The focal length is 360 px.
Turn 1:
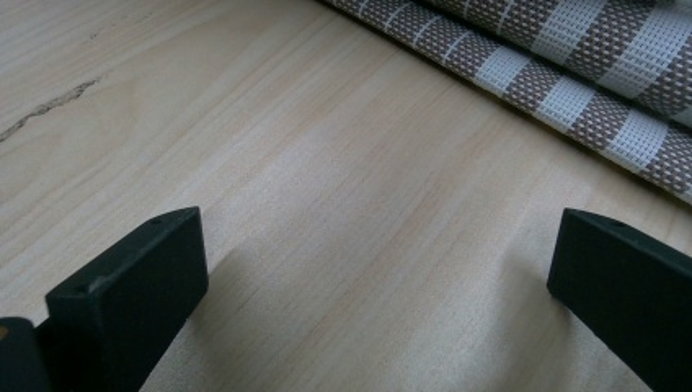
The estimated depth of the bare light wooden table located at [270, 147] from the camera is 11.8 cm.
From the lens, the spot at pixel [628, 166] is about 10.7 cm away.
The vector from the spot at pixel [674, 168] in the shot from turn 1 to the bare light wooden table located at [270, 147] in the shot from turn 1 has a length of 12.2 cm.
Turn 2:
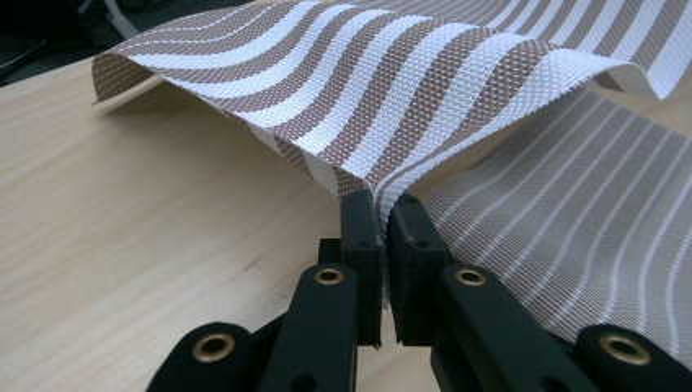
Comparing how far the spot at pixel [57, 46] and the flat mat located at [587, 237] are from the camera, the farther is the spot at pixel [57, 46].
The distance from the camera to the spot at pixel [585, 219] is 21.3 cm.
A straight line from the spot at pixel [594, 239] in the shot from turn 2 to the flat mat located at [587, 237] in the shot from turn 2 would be 0.4 cm long.
